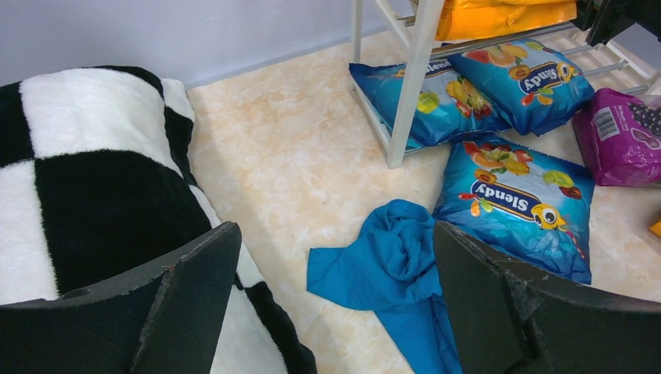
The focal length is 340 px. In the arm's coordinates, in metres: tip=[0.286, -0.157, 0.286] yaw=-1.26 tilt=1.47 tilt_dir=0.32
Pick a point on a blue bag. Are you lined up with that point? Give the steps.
Blue bag: at (515, 199)
Where the gripper would land if it went straight down: (341, 341)
Offset right in the picture ~ 0.214 m
Offset up in the picture ~ 0.152 m
Picture right, in the arm's axes = (cos(yaw), sin(yaw)) = (cos(-1.26), sin(-1.26)) = (0.306, -0.952)
Picture up, in the arm's axes = (-sin(yaw), cos(yaw)) = (0.952, 0.306)
Move = offset right * picture right + offset up * picture up = 0.214 * (0.306, -0.952) + 0.152 * (0.952, 0.306) = (0.210, -0.157) m
New position = tip + move = (0.286, -0.157) + (0.210, -0.157) = (0.496, -0.314) m
Distance to move = sqrt(0.210**2 + (-0.157)**2) = 0.262 m
Lined up (within 0.02 m)? 0.262 >= 0.02, so no
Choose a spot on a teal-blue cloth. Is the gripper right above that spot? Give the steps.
Teal-blue cloth: at (375, 276)
Where the gripper would land if it went straight down: (341, 341)
Offset right in the picture ~ 0.039 m
Offset up in the picture ~ 0.061 m
Picture right, in the arm's axes = (cos(yaw), sin(yaw)) = (cos(-1.26), sin(-1.26)) = (0.306, -0.952)
Picture up, in the arm's axes = (-sin(yaw), cos(yaw)) = (0.952, 0.306)
Move = offset right * picture right + offset up * picture up = 0.039 * (0.306, -0.952) + 0.061 * (0.952, 0.306) = (0.070, -0.018) m
New position = tip + move = (0.286, -0.157) + (0.070, -0.018) = (0.356, -0.175) m
Distance to move = sqrt(0.070**2 + (-0.018)**2) = 0.072 m
Lined up (within 0.02 m)? 0.072 >= 0.02, so no
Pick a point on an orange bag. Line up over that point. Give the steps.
Orange bag: at (474, 19)
Where the gripper would land if it went straight down: (341, 341)
Offset right in the picture ~ 0.117 m
Offset up in the picture ~ 0.213 m
Picture right, in the arm's axes = (cos(yaw), sin(yaw)) = (cos(-1.26), sin(-1.26)) = (0.306, -0.952)
Picture up, in the arm's axes = (-sin(yaw), cos(yaw)) = (0.952, 0.306)
Move = offset right * picture right + offset up * picture up = 0.117 * (0.306, -0.952) + 0.213 * (0.952, 0.306) = (0.239, -0.046) m
New position = tip + move = (0.286, -0.157) + (0.239, -0.046) = (0.525, -0.203) m
Distance to move = sqrt(0.239**2 + (-0.046)**2) = 0.243 m
Lined up before the move (within 0.02 m)? 0.243 >= 0.02, so no
